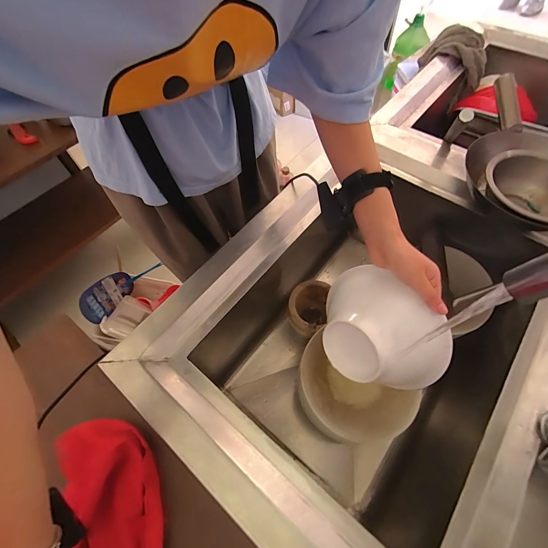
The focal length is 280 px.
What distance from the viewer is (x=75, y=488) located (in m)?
0.389

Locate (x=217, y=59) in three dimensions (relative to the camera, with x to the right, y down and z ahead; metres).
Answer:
(-0.046, -0.175, 0.232)

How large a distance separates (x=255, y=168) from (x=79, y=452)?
1.811 feet

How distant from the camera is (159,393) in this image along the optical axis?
0.378 metres

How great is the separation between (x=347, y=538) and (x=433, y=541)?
1.217 ft

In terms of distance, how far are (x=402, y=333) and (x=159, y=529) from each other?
408 mm

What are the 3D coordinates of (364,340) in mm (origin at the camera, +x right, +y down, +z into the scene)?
(118, 86, 367)

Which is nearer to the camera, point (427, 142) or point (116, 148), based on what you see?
point (116, 148)

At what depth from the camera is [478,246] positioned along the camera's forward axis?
1.940 ft

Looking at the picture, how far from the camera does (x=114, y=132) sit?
0.412 m

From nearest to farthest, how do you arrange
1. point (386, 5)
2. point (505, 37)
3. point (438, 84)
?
point (386, 5)
point (438, 84)
point (505, 37)

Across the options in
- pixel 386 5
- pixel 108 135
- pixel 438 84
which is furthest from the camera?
pixel 438 84

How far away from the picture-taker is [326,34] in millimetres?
273

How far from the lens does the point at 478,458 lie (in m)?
0.353

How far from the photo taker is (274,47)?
0.267 meters

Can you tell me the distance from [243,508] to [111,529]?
201mm

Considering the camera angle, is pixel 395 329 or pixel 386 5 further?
pixel 395 329

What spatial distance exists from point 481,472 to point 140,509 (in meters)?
0.444

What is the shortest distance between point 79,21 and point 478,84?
108.2cm

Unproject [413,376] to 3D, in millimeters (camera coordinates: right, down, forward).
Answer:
(202, 148, 411)

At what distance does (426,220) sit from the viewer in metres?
0.672

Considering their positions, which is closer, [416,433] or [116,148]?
[116,148]

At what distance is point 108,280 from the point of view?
0.936m
